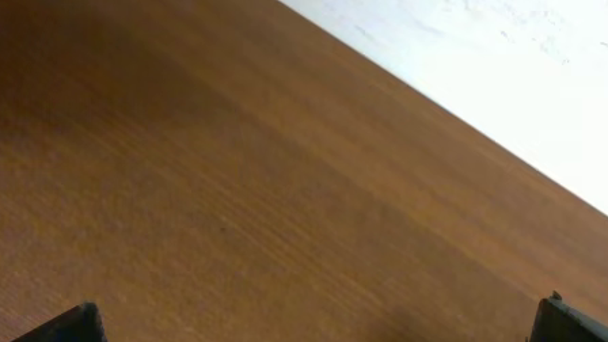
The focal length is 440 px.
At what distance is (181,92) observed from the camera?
39.8cm

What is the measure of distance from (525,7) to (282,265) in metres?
0.293

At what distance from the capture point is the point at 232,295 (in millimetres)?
320

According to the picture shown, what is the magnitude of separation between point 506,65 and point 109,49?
14.44 inches

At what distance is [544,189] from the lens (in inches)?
18.01

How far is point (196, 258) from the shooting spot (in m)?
0.327

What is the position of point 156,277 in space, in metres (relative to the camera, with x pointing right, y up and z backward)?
(-0.103, -0.075, -0.313)

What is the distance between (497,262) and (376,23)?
26.2 cm

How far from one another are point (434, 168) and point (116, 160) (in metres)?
0.288

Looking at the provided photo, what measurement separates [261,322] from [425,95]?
0.301 meters

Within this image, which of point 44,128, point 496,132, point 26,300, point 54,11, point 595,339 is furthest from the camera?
point 496,132

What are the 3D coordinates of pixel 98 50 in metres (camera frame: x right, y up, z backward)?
(-0.182, 0.107, -0.398)

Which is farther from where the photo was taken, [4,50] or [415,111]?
[415,111]

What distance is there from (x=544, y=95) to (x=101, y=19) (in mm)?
424

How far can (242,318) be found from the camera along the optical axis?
0.314 metres

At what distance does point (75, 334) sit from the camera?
86 millimetres

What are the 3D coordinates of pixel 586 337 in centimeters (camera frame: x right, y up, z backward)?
(5.0, -2.9, -7.5)

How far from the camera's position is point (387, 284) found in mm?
356

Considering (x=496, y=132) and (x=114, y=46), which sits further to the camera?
(x=496, y=132)

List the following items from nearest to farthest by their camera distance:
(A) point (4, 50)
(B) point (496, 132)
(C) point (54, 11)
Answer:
(A) point (4, 50)
(C) point (54, 11)
(B) point (496, 132)

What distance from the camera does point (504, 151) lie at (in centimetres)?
47.0

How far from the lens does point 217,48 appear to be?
0.436 m

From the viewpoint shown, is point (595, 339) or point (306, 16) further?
point (306, 16)
